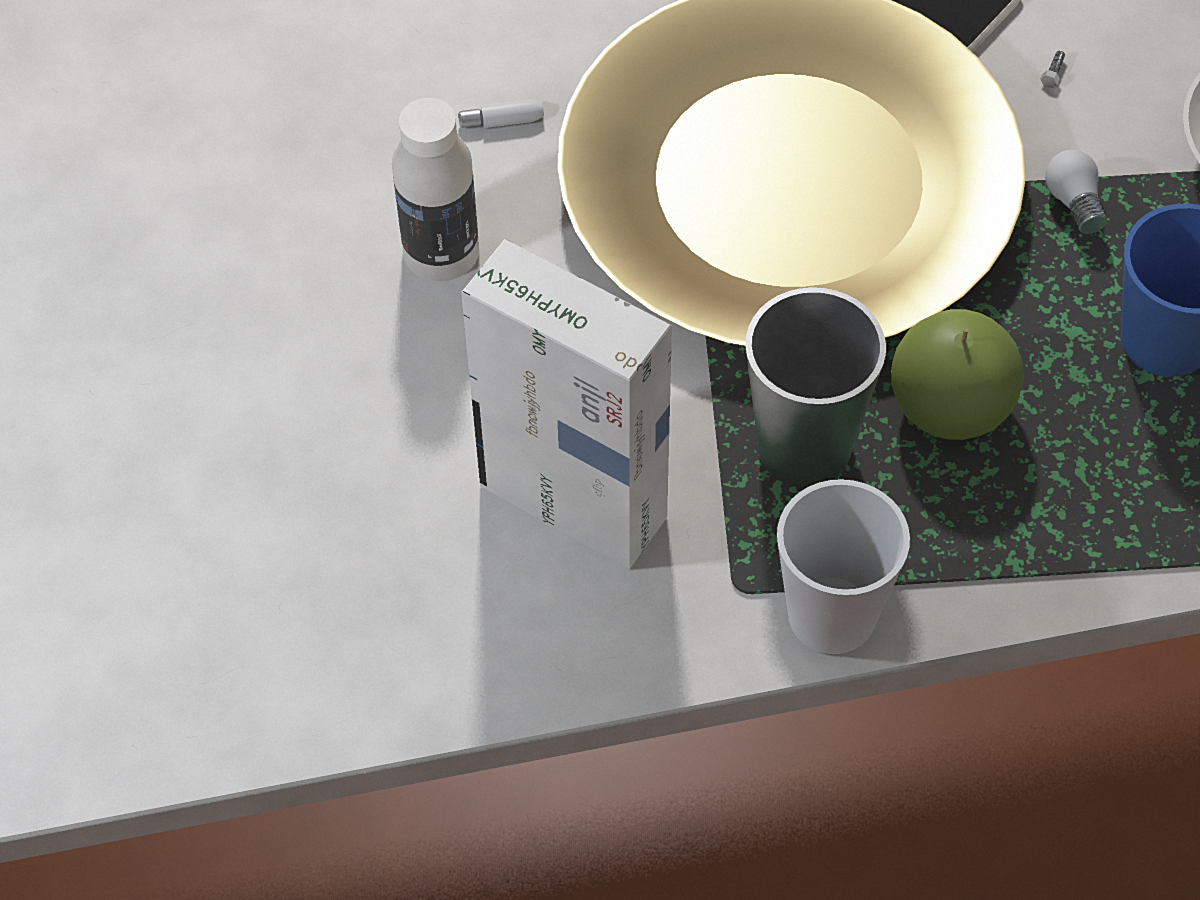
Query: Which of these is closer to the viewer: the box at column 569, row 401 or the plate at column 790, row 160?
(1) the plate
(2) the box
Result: (2)
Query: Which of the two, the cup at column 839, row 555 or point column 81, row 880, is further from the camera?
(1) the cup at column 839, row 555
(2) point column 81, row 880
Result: (2)
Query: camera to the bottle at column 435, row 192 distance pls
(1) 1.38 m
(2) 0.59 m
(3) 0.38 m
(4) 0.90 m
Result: (1)
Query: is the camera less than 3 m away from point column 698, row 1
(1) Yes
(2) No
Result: (1)
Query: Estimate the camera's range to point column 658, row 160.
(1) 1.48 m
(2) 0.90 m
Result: (1)
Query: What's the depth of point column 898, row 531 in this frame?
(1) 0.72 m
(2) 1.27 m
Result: (2)
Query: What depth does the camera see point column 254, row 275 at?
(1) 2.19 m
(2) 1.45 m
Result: (2)
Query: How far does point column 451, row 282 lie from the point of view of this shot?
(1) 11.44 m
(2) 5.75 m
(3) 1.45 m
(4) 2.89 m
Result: (3)
